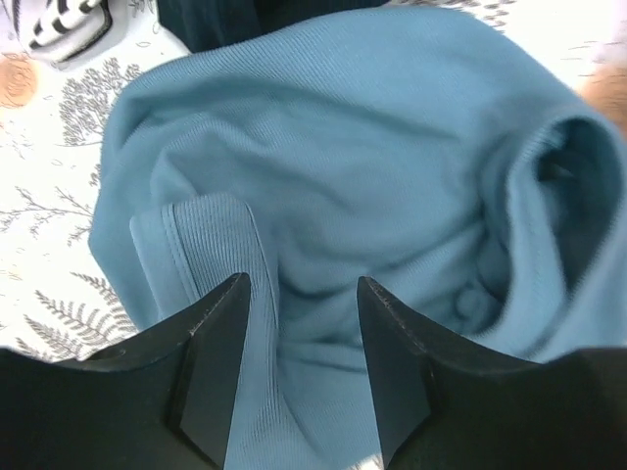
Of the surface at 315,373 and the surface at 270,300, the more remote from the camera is the surface at 315,373.
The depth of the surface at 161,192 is 18 cm.
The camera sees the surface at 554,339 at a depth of 16 cm.
